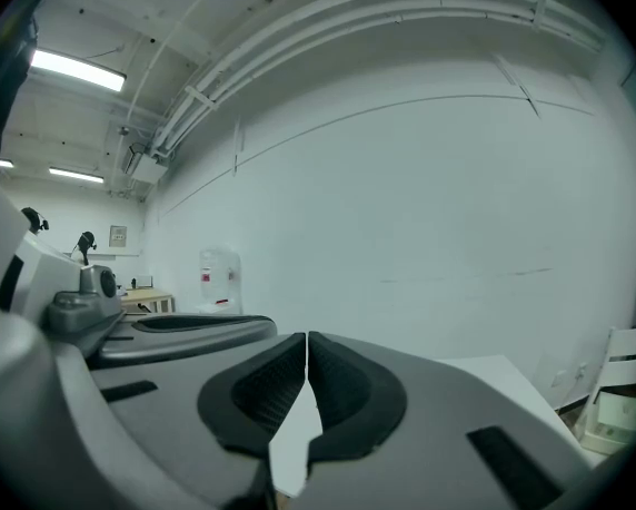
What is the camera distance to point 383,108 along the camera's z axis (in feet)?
2.771

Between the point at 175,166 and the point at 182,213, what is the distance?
1.292 m

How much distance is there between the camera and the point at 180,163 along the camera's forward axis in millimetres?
2122

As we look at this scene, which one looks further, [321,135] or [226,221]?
[226,221]

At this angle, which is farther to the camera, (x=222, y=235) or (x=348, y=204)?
(x=222, y=235)

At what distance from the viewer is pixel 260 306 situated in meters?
1.234

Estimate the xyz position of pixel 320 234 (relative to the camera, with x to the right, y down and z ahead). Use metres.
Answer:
(0.018, -0.126, 1.028)

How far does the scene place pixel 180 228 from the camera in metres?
1.932

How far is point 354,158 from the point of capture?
938 millimetres

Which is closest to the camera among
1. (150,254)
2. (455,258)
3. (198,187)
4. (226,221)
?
(455,258)

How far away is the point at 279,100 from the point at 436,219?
165.8cm

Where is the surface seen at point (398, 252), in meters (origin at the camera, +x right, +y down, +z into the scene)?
(0.421, -0.013, 0.838)

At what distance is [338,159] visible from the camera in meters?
0.980

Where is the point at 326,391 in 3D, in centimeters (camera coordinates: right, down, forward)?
(0.6, 8.0, 8.4)

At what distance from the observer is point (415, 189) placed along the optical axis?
797 mm

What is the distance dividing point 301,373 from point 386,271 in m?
0.850

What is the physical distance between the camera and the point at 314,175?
1.052m

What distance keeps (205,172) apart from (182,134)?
22.43 inches

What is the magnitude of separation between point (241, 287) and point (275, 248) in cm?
49.1

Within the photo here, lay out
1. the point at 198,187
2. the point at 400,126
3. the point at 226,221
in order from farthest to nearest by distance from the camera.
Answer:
the point at 198,187
the point at 226,221
the point at 400,126

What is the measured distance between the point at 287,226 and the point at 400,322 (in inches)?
35.81

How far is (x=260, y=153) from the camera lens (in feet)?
4.181

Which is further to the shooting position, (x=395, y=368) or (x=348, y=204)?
(x=348, y=204)
